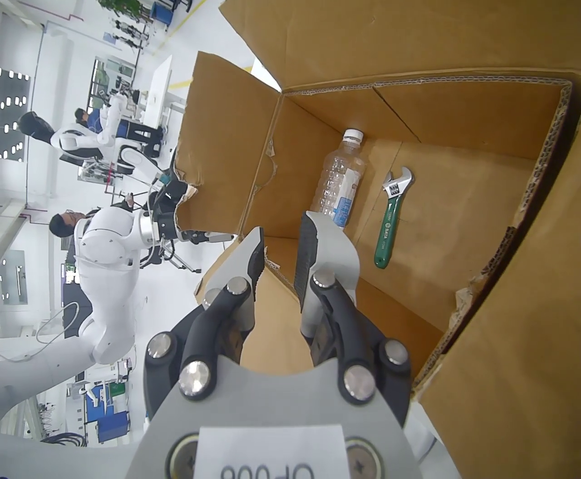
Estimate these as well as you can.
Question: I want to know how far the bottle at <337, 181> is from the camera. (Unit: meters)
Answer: about 0.360 meters

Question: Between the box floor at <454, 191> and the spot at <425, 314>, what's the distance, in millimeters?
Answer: about 169 millimeters

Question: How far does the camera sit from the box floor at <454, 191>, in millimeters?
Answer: about 271 millimeters

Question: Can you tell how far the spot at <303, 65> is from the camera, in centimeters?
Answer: about 23.7 centimeters

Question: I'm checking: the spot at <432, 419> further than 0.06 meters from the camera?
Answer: yes

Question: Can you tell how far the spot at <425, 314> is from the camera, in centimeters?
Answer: about 28.9 centimeters

